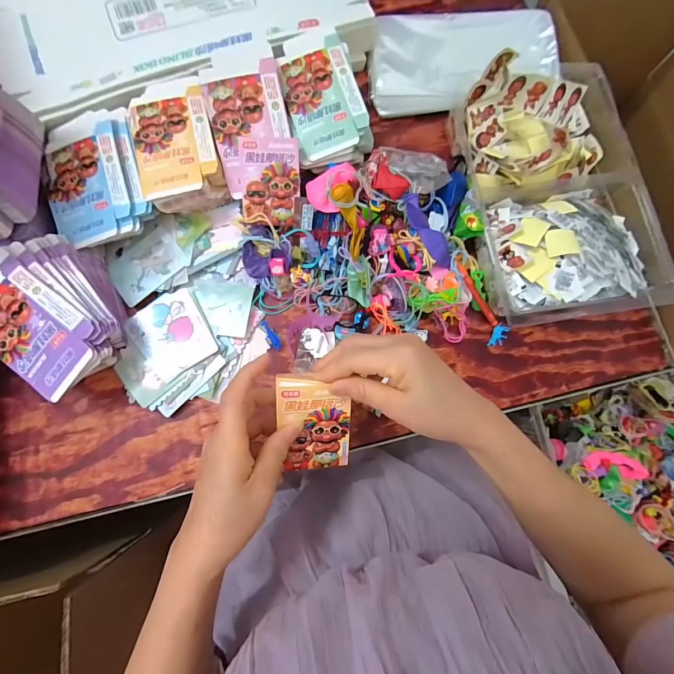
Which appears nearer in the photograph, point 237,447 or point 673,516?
point 237,447

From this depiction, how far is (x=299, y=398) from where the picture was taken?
29.6 centimetres

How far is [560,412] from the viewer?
2.176 ft

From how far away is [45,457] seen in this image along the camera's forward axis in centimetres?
37.4

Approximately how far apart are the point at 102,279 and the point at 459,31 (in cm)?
57.9

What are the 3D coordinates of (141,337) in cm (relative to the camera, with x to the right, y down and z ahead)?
(-22.2, 0.1, 39.3)

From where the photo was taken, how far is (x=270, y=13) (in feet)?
1.41

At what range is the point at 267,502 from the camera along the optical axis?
271 millimetres

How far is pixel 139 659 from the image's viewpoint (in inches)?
10.33

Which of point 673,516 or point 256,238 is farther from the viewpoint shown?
point 673,516

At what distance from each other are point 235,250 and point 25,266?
20.3 centimetres

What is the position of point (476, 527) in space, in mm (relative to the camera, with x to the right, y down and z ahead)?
(147, 200, 364)

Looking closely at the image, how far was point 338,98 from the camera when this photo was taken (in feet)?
1.32

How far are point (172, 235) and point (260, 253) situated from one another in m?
0.11

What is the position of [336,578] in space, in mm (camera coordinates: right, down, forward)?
(0, 178, 255)

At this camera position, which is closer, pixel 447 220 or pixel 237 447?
pixel 237 447

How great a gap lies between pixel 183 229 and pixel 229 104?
0.486 ft

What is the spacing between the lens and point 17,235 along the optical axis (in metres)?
0.37

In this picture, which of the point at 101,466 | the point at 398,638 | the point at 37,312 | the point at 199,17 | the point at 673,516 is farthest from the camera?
the point at 673,516

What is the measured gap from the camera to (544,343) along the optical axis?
16.76 inches

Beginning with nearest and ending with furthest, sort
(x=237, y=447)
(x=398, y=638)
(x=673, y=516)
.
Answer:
1. (x=398, y=638)
2. (x=237, y=447)
3. (x=673, y=516)

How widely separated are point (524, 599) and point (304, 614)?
145mm

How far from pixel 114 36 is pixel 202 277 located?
1.015 ft
